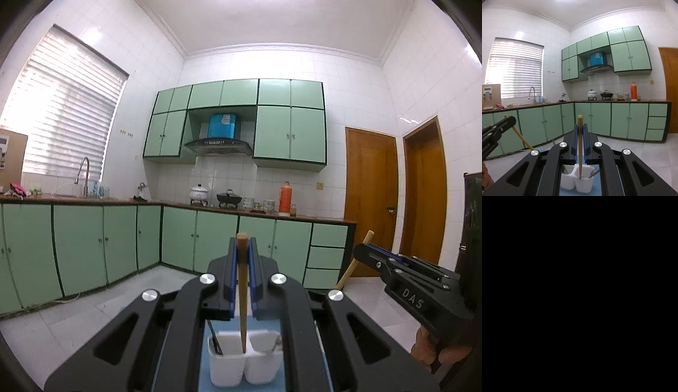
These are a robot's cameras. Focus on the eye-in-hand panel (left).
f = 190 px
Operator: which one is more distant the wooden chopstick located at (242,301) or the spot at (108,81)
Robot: That's the spot at (108,81).
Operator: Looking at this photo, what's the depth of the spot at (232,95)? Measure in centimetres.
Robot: 202.8 centimetres or so.
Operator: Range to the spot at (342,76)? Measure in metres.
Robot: Depth: 2.162 metres.
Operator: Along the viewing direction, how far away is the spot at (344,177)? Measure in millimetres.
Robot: That's 2142 millimetres.
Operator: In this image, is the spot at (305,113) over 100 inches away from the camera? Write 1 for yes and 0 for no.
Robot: 0
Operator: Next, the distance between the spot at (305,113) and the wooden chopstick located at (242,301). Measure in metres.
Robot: That's roughly 2.096 metres.
